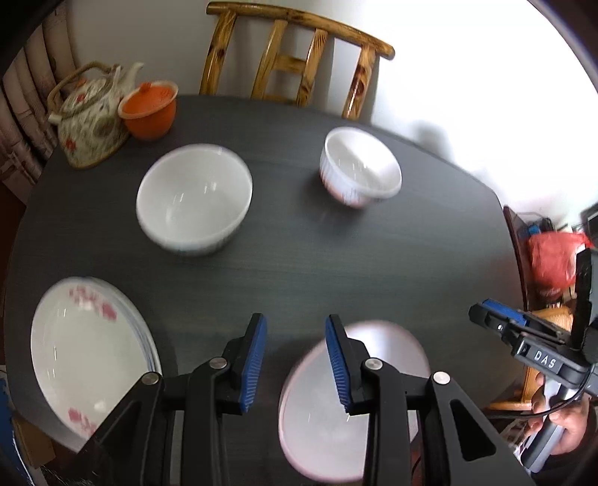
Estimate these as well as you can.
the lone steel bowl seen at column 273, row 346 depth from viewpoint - Not in frame.
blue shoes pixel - Not visible.
